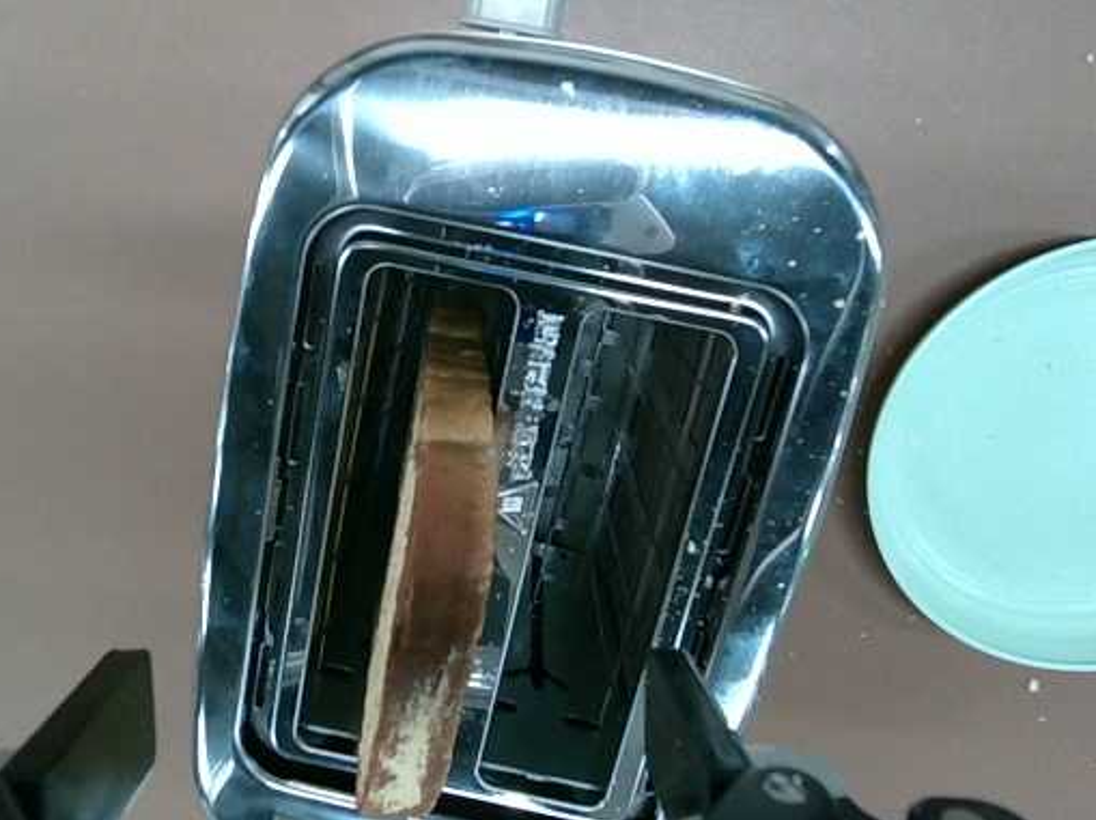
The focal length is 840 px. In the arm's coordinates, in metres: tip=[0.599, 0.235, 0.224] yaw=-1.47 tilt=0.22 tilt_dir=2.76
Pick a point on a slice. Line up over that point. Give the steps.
Slice: at (431, 616)
Spot straight below the gripper: (405, 655)
Error right in the picture ≈ 0.006 m
Error up in the picture ≈ 0.008 m
Picture right, in the arm's axes = (cos(yaw), sin(yaw)) = (cos(-1.47), sin(-1.47)) = (0.101, -0.995)
Picture up, in the arm's axes = (-sin(yaw), cos(yaw)) = (0.995, 0.101)
Move = error right × picture right + error up × picture up = 0.006 × (0.101, -0.995) + 0.008 × (0.995, 0.101) = (0.009, -0.005) m
New position = tip + move = (0.599, 0.235) + (0.009, -0.005) = (0.608, 0.230) m
Distance to move = √(0.009² + (-0.005)²) = 0.010 m
Lined up before moving (within 0.02 m)? 0.010 < 0.02, so yes
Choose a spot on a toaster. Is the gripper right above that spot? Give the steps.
Toaster: at (655, 233)
Spot straight below the gripper: (405, 655)
Error right in the picture ≈ 0.052 m
Error up in the picture ≈ 0.078 m
Picture right, in the arm's axes = (cos(yaw), sin(yaw)) = (cos(-1.47), sin(-1.47)) = (0.101, -0.995)
Picture up, in the arm's axes = (-sin(yaw), cos(yaw)) = (0.995, 0.101)
Move = error right × picture right + error up × picture up = 0.052 × (0.101, -0.995) + 0.078 × (0.995, 0.101) = (0.083, -0.044) m
New position = tip + move = (0.599, 0.235) + (0.083, -0.044) = (0.682, 0.191) m
Distance to move = √(0.083² + (-0.044)²) = 0.094 m
Lined up (within 0.02 m)? 0.094 ≥ 0.02, so no
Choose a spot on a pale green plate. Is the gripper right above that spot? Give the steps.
Pale green plate: at (1004, 433)
Spot straight below the gripper: (405, 655)
Error right in the picture ≈ 0.234 m
Error up in the picture ≈ -0.037 m, ignoring height (the point only appears above the landing spot because of the viewpoint)
Picture right, in the arm's axes = (cos(yaw), sin(yaw)) = (cos(-1.47), sin(-1.47)) = (0.101, -0.995)
Picture up, in the arm's axes = (-sin(yaw), cos(yaw)) = (0.995, 0.101)
Move = error right × picture right + error up × picture up = 0.234 × (0.101, -0.995) + (-0.037) × (0.995, 0.101) = (-0.013, -0.237) m
New position = tip + move = (0.599, 0.235) + (-0.013, -0.237) = (0.586, -0.002) m
Distance to move = √((-0.013)² + (-0.237)²) = 0.237 m
Lined up (within 0.02 m)? 0.237 ≥ 0.02, so no
